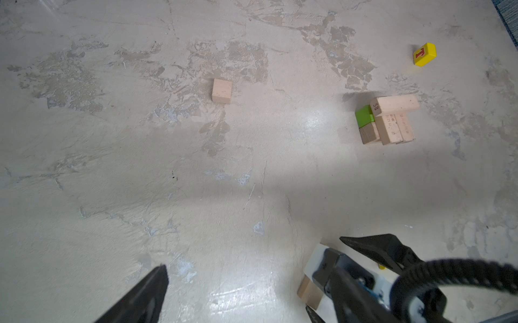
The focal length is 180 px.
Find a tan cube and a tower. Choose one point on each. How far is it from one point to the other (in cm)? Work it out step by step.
Tan cube: pixel (222, 91), depth ≈ 28.7 cm
Tower: pixel (389, 120), depth ≈ 29.2 cm
Offset across the image ≈ 27.2 cm
Depth offset = 29.2 - 28.7 = 0.5 cm
Straight-line distance = √(offset across the image² + depth offset²) = √(27.2² + 0.5²) = 27.2 cm
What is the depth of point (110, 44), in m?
0.299
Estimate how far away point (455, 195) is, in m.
0.330
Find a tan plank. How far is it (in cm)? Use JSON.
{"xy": [308, 291], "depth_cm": 24.0}
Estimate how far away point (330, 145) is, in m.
0.315
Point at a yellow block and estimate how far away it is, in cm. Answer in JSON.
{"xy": [424, 54], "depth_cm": 37.6}
